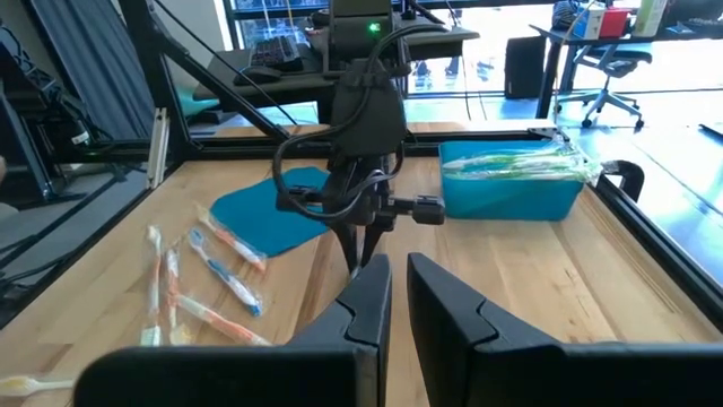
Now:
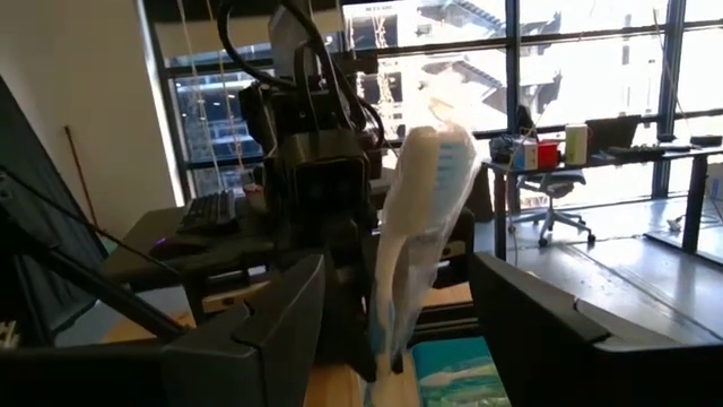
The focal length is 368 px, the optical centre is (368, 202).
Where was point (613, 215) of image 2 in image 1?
[674, 102]
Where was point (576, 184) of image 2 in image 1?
[641, 63]
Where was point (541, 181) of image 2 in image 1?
[602, 57]
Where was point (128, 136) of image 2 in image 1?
out of view
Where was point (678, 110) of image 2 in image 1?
out of view
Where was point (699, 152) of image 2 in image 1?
out of view
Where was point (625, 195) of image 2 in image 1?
[696, 80]
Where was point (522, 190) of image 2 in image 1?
[579, 66]
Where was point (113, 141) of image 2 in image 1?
out of view
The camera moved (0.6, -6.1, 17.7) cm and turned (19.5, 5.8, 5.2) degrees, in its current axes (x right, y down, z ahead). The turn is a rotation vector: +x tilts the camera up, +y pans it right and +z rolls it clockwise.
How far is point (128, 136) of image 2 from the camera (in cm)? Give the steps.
In image 1: out of view, so can't triangulate
Depth ≈ 304.2 cm
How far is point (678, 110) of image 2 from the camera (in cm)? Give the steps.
In image 1: out of view, so can't triangulate
Depth ≈ 337.3 cm
